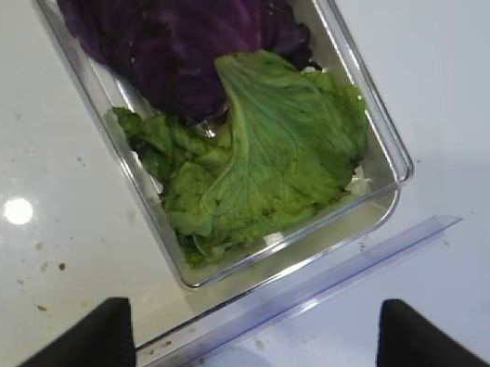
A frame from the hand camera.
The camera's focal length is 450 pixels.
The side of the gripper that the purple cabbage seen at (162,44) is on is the left.
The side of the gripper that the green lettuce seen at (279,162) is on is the right.
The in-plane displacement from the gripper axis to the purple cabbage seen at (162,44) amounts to 4.6 cm left and 6.7 cm up.
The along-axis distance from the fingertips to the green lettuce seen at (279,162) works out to 14.5 cm.
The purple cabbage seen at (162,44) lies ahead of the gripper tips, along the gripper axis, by 14.4 cm.
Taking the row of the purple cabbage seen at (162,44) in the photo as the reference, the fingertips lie below it.
